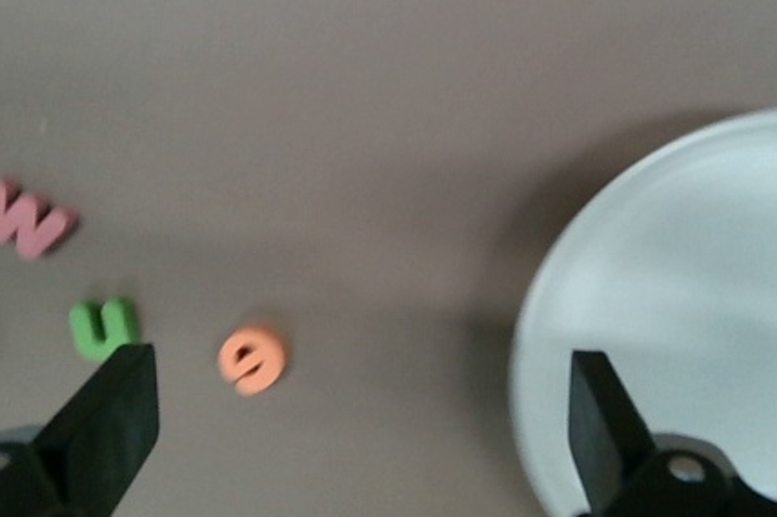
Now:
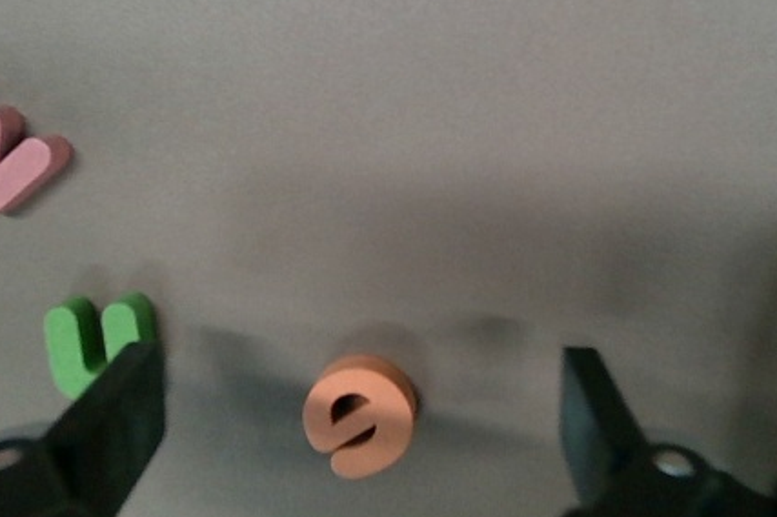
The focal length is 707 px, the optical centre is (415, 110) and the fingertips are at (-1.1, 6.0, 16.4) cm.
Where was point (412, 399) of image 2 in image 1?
[283, 344]
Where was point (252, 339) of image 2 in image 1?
[189, 316]
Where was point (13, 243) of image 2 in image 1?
[48, 271]
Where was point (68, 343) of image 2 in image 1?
[83, 326]
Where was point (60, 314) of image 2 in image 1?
[78, 310]
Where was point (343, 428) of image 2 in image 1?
[242, 365]
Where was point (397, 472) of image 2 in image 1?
[275, 388]
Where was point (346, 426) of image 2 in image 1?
[244, 364]
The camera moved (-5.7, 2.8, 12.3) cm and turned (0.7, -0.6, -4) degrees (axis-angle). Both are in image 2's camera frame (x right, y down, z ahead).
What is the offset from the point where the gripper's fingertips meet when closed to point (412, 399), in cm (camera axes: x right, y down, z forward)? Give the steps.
Same point in image 1: (283, 344)
Lens distortion: small
Corrected for the turn = (283, 344) rotated by (-0.7, 0.6, 4) degrees = (274, 344)
Disparity in x = 274 - 412 = -138 px
Pixels from centre = 274 - 415 = -141 px
Depth = (focal length * move right - pixels from centre * move ahead) / disparity = (707 * (-5.7) - (-141) * 12.3) / (-138) = (-4029.9 - (-1734.3)) / (-138) = -2295.6 / (-138) = 16.6 cm
Right of the camera = (x - centre x) * depth / focal length = (412 - 415) * 16.6 / 707 = -0.1 cm
Down from the camera = (y - centre y) * depth / focal length = (399 - 110) * 16.6 / 707 = 6.8 cm
From the fingertips = (right, down, depth) - fingertips = (-0.1, 6.8, 16.6) - (-1.1, 6.0, 16.4) = (1.0, 0.8, 0.2) cm
Is that point where the fingertips would close? yes
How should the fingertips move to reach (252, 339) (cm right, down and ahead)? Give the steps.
Same point in image 1: (189, 316)
Lens distortion: small
Corrected for the turn = (189, 316) rotated by (-0.7, 0.6, 4) degrees = (182, 309)
Disparity in x = 182 - 252 = -70 px
Pixels from centre = 182 - 415 = -233 px
Depth = (focal length * move right - pixels from centre * move ahead) / disparity = (707 * (-5.7) - (-233) * 12.3) / (-70) = (-4029.9 - (-2865.9)) / (-70) = -1164 / (-70) = 16.6 cm
Right of the camera = (x - centre x) * depth / focal length = (252 - 415) * 16.6 / 707 = -3.8 cm
Down from the camera = (y - centre y) * depth / focal length = (339 - 110) * 16.6 / 707 = 5.4 cm
From the fingertips = (right, down, depth) - fingertips = (-3.8, 5.4, 16.6) - (-1.1, 6.0, 16.4) = (-2.7, -0.6, 0.2) cm
Is that point where the fingertips would close? maybe
